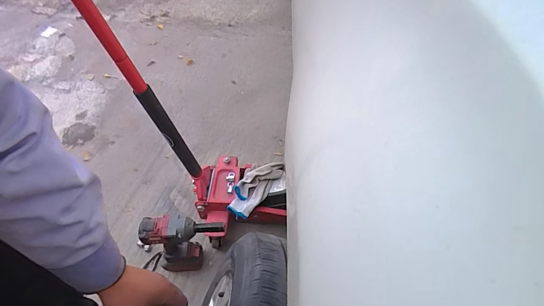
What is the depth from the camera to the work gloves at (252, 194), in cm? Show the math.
Opposite edges: (279, 162), (236, 217)
True span parallel to the image plane ≈ 22.9 cm
Span in pixels = √((279 − 236)² + (217 − 162)²) = 70 px
Focal length ≈ 320 px
Depth = focal length × true span / span in pixels = 320 × 22.9 / 70 = 104.7 cm
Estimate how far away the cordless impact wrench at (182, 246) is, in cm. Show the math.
Opposite edges: (138, 230), (224, 230)
True span parallel to the image plane ≈ 26.1 cm
Span in pixels = 224 − 138 = 86 px
Depth = focal length × true span / span in pixels = 320 × 26.1 / 86 = 97.1 cm
